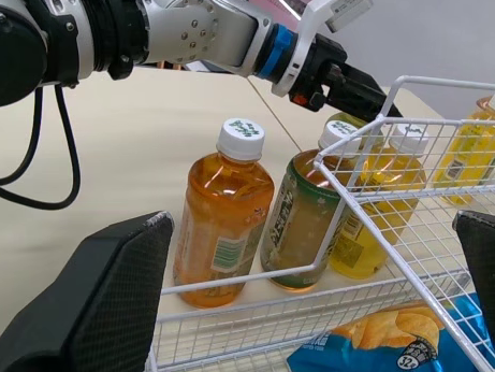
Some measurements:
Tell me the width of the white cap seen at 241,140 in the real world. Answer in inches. ~1.1 in
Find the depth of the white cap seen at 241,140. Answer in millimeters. ~264 mm
